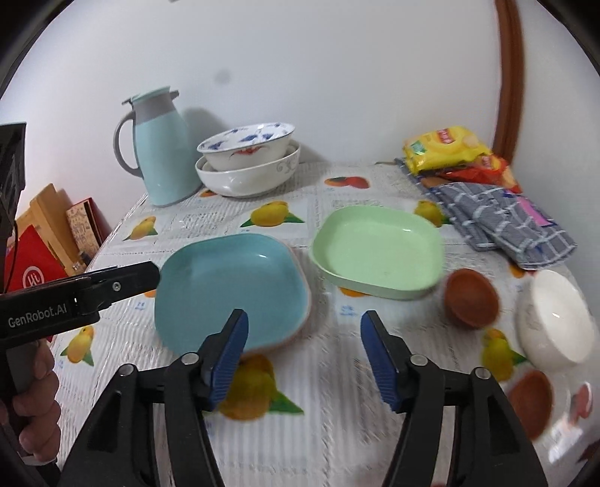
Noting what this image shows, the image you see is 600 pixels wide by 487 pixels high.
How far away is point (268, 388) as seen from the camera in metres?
0.165

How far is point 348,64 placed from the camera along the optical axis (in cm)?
35.9

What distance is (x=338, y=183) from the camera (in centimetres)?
40.7

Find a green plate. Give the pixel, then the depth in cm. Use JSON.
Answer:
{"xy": [379, 255], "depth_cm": 26.6}

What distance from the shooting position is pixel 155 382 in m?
0.060

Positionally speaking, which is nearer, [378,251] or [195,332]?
[195,332]

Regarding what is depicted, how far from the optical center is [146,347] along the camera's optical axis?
18.8 cm

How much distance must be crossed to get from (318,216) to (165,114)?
1.131 feet

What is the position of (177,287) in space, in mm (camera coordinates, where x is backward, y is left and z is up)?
(-217, 135, -33)

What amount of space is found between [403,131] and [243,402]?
23.27 inches

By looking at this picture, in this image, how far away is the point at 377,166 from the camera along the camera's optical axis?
471mm

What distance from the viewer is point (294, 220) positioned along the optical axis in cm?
32.3

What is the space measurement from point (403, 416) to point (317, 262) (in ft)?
0.566

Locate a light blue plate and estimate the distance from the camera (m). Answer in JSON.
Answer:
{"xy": [229, 289], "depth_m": 0.231}

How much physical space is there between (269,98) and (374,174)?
0.911 feet

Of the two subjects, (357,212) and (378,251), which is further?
(357,212)

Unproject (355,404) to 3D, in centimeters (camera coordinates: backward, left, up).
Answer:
(-15.1, -4.0, -11.7)

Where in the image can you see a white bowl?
[555, 315]

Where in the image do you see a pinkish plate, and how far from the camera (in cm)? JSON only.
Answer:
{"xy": [308, 300], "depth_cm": 19.2}

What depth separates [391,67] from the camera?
1.165 ft

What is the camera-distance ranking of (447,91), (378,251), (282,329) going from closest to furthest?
(282,329)
(378,251)
(447,91)
